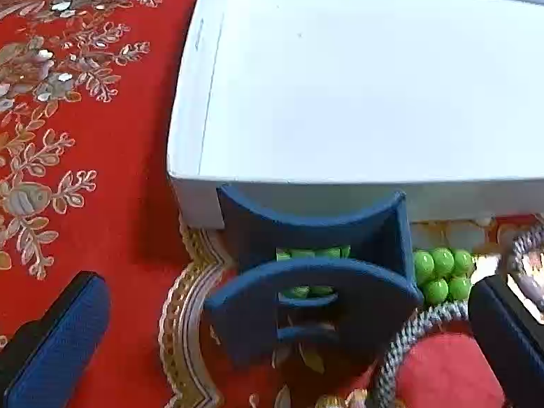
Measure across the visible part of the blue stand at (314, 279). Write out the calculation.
True size ≈ 3.8 cm
Edges: (237, 276), (413, 283)
Apparent size = sqrt((413 - 237)^2 + (283 - 276)^2) = 176 px
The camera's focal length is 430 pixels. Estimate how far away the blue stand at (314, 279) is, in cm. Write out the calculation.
Distance = focal length * true size / apparent size = 430 * 3.8 / 176 = 9.3 cm
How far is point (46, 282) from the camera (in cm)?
14.9
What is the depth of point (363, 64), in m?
0.233
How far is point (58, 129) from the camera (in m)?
0.205
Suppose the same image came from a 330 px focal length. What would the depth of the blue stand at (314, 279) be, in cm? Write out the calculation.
Distance = focal length * true size / apparent size = 330 * 3.8 / 176 = 7.1 cm
